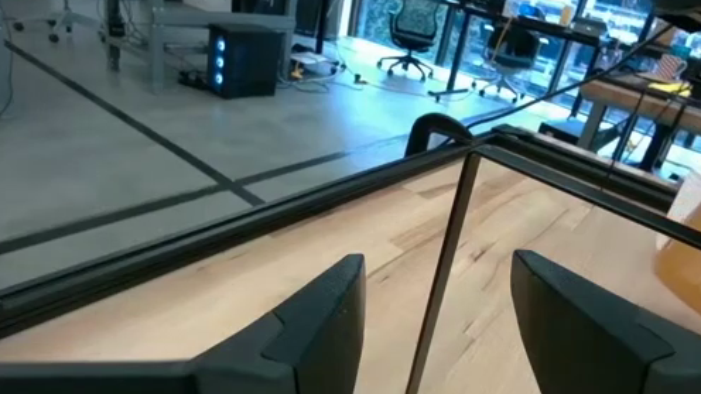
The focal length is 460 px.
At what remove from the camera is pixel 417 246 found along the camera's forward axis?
44.0 cm

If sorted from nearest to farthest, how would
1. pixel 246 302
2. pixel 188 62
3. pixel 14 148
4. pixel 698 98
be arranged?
pixel 246 302 < pixel 698 98 < pixel 14 148 < pixel 188 62

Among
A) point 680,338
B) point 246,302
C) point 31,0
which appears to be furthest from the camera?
point 31,0

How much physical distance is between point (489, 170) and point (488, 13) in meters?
3.066

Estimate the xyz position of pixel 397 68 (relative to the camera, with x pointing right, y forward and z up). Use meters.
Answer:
(0.465, 4.378, 1.242)

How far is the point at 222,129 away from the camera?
103.08 inches

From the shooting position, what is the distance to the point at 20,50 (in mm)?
3269

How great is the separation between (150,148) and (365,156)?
1077 millimetres

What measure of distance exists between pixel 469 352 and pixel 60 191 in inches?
74.94

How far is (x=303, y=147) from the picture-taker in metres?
2.564

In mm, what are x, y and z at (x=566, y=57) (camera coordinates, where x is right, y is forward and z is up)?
(1676, 3388, 1089)

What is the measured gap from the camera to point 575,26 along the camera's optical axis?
10.728 ft

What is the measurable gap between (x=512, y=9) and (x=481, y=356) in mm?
3623

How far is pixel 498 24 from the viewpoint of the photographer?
11.227ft

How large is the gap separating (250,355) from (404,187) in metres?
0.505

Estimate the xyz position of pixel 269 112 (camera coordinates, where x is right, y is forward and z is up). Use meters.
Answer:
(-0.510, 2.983, 0.543)

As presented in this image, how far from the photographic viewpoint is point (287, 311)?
0.076 metres

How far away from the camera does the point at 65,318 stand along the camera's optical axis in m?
0.296

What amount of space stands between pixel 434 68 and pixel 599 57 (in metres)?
1.564

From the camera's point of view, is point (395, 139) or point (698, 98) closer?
point (698, 98)

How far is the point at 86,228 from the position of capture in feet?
5.342

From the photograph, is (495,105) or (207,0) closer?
(207,0)

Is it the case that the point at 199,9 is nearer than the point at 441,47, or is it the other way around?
the point at 199,9
